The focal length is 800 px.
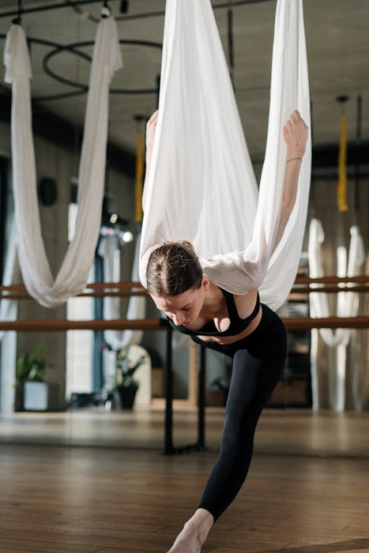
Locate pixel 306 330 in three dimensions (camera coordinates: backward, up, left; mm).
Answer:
(-4392, -299, -677)

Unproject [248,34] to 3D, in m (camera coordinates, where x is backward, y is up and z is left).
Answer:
(-4.72, 1.43, -0.38)

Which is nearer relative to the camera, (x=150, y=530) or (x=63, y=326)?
(x=150, y=530)

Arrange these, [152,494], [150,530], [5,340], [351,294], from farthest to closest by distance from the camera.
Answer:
[5,340], [351,294], [152,494], [150,530]

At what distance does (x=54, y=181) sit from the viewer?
517cm

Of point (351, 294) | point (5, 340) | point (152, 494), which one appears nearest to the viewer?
point (152, 494)

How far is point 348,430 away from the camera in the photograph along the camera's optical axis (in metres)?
4.26

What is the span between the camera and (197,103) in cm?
262

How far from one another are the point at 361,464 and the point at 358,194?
4.75 feet

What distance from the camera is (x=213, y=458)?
157 inches

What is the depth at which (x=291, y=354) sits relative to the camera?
173 inches

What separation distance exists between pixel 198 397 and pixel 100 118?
5.39 ft

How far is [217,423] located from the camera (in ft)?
14.8

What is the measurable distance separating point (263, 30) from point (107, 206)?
1391 millimetres

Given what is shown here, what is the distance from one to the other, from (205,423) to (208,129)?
2275 mm

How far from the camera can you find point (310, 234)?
14.3 feet

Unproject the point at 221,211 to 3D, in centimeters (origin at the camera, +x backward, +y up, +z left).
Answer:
(-253, 21, -12)

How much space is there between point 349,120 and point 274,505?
2.53 m

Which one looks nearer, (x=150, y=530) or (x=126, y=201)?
(x=150, y=530)

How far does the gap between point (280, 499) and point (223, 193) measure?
3.56 feet

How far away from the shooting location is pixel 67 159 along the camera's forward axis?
518 cm

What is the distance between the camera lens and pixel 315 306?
433cm

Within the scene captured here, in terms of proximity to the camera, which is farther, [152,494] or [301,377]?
[301,377]
